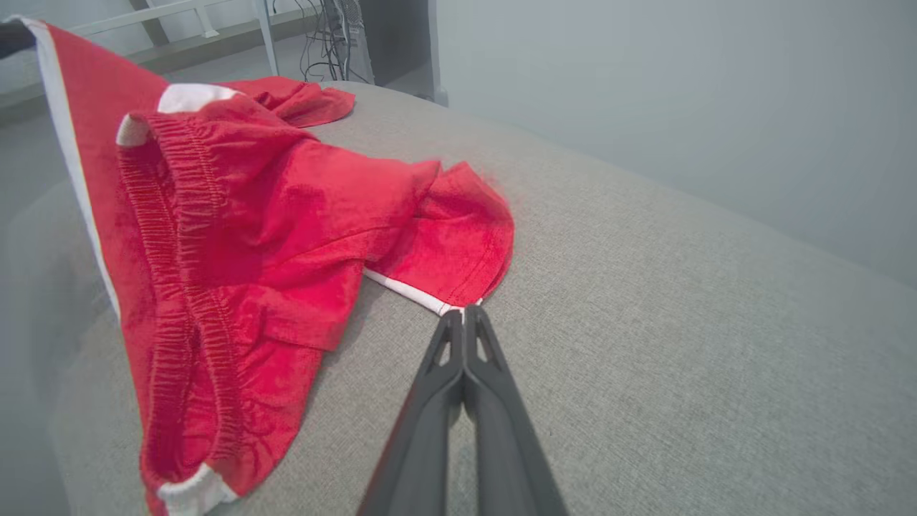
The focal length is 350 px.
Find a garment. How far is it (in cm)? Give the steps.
Pixel: (246, 217)
Edges: (101, 269), (473, 173)
Span in pixels = √((473 - 101)² + (269 - 173)²) = 384 px
True span ≈ 20.7 cm
Depth = focal length × true span / span in pixels = 350 × 20.7 / 384 = 18.9 cm
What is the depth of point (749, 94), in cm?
45.5
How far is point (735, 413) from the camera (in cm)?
18.0
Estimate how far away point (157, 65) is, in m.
1.320
